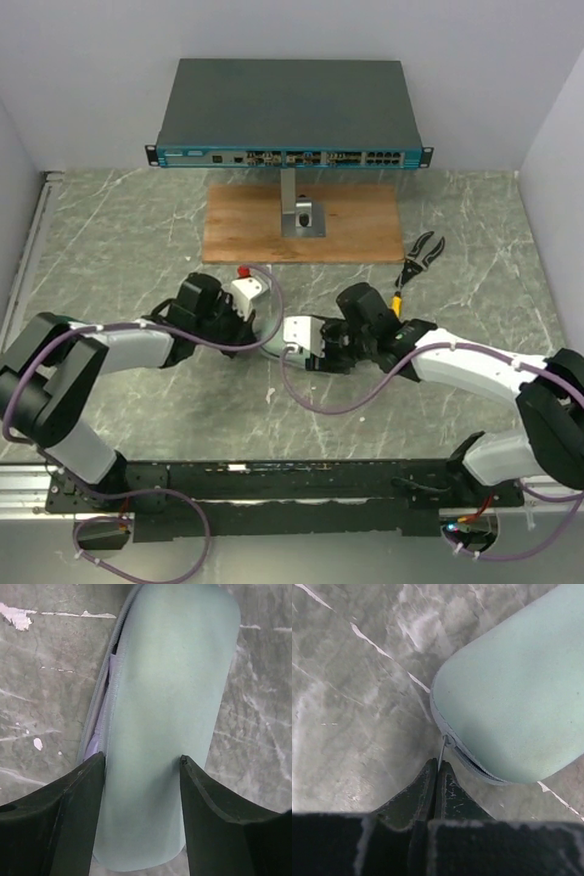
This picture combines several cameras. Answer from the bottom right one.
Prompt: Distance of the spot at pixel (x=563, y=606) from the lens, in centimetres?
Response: about 11.4 centimetres

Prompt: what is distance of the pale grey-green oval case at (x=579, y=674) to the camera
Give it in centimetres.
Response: about 10.8 centimetres

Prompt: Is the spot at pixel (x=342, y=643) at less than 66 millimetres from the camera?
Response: no

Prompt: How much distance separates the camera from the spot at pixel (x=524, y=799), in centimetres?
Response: about 16.4 centimetres

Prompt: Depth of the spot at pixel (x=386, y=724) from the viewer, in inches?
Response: about 6.2 inches

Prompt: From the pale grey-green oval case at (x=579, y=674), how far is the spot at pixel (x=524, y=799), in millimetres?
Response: about 85 millimetres

